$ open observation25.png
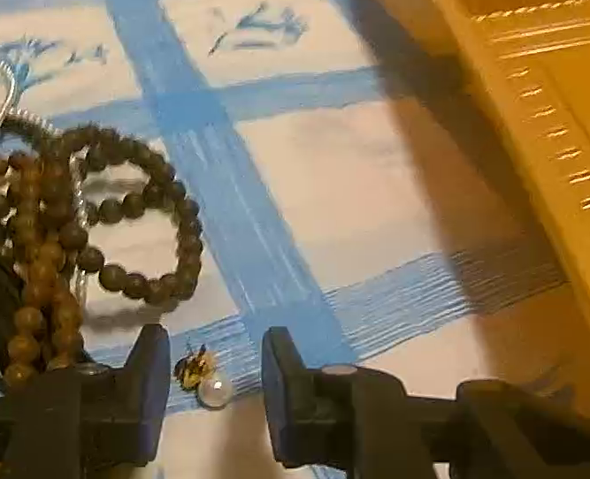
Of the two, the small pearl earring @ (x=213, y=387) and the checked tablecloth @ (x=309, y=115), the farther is the checked tablecloth.
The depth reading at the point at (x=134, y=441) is 9.1cm.
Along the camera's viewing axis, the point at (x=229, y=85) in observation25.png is 27.3cm out.
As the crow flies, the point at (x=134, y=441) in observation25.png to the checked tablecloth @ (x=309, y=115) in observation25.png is 19.4cm.
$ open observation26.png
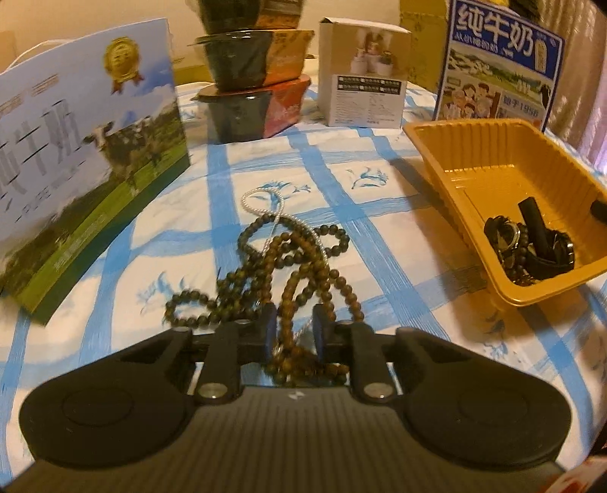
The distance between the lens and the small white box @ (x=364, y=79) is 38.7cm.
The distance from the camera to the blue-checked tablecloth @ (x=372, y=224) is 26.1cm.
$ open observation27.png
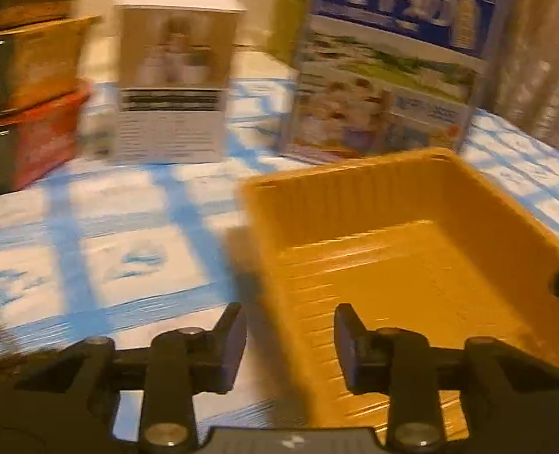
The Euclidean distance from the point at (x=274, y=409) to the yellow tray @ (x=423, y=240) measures 21.3cm.
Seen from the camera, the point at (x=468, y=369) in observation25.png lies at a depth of 19.3cm.
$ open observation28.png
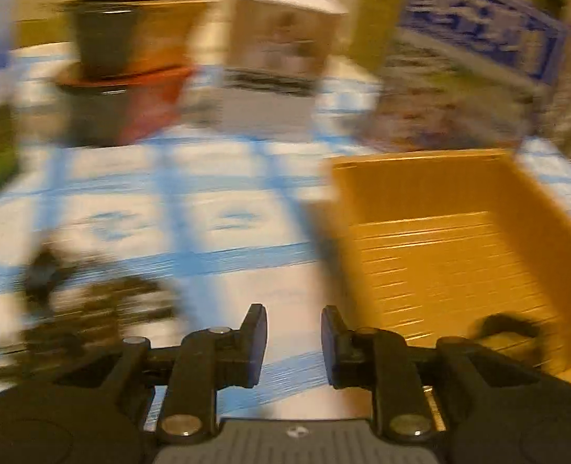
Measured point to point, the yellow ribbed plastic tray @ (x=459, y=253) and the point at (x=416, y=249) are 4.4cm apart.
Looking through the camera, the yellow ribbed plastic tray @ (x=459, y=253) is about 34.9cm away.
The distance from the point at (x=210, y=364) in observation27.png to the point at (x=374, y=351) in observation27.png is 3.9cm.
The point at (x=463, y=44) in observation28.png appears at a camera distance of 41.4cm.
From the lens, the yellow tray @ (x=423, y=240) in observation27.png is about 37.5cm away.
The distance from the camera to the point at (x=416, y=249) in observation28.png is 35.4cm.
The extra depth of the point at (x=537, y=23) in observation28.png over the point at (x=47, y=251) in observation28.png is 11.4cm.
